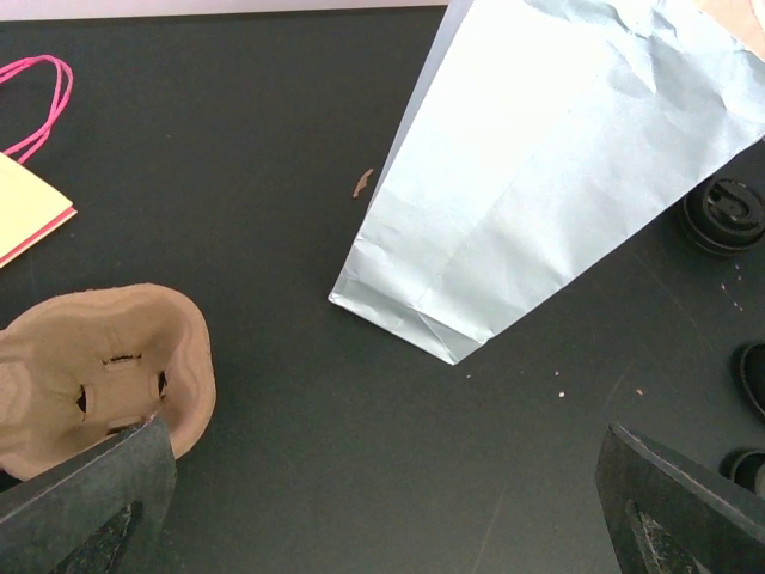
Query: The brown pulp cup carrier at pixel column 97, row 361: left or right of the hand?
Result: left
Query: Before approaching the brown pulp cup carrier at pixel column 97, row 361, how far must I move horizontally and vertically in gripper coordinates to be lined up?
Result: 17.7 cm left; 9.0 cm down
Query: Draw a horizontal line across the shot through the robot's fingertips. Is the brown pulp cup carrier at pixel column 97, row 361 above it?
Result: yes
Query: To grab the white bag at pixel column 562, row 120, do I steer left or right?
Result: right
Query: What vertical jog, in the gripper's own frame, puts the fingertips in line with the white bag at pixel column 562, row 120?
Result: 5.2 cm up
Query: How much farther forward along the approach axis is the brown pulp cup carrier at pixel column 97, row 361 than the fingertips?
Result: roughly 16.1 cm
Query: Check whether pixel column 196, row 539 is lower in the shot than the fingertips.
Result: yes
